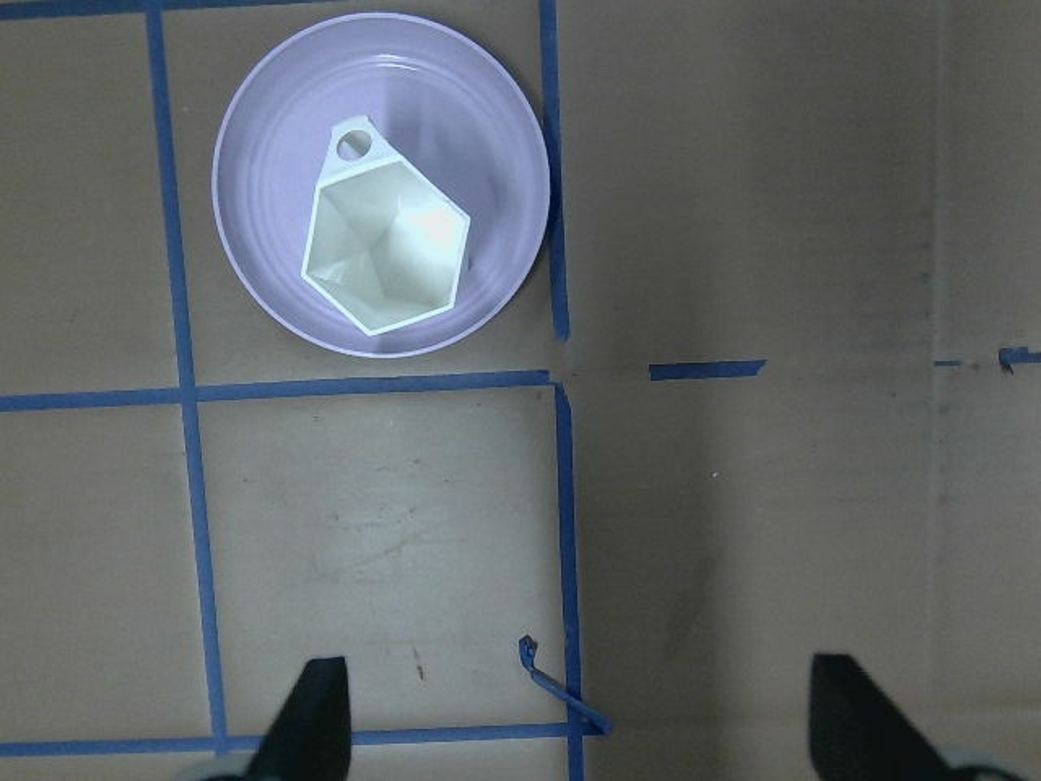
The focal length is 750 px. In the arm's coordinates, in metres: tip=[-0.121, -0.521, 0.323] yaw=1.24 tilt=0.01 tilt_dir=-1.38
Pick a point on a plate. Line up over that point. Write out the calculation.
Plate: at (269, 130)
Going straight down, the gripper lands at: (546, 427)
Error right in the picture: about -0.166 m
Error up in the picture: about 0.184 m
Picture right, in the arm's axes = (cos(yaw), sin(yaw)) = (cos(1.24), sin(1.24)) = (0.325, 0.946)
Picture up, in the arm's axes = (-sin(yaw), cos(yaw)) = (-0.946, 0.325)
Move = error right * picture right + error up * picture up = -0.166 * (0.325, 0.946) + 0.184 * (-0.946, 0.325) = (-0.228, -0.097) m
Target = tip + move = (-0.121, -0.521) + (-0.228, -0.097) = (-0.349, -0.618) m
Length of the move = sqrt((-0.228)^2 + (-0.097)^2) = 0.248 m
Lined up already (within 0.02 m)? 0.248 >= 0.02, so no
